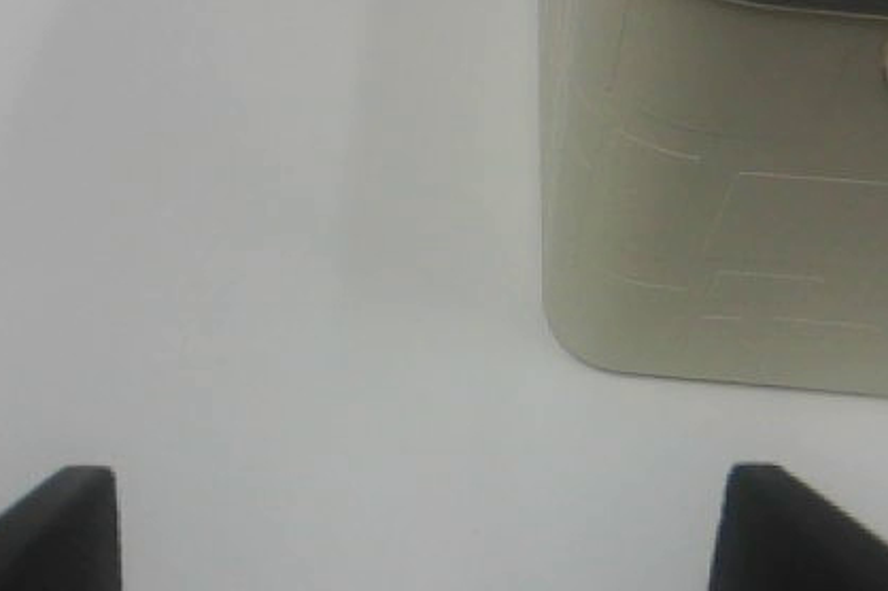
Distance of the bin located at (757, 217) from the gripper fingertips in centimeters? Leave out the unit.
24.2
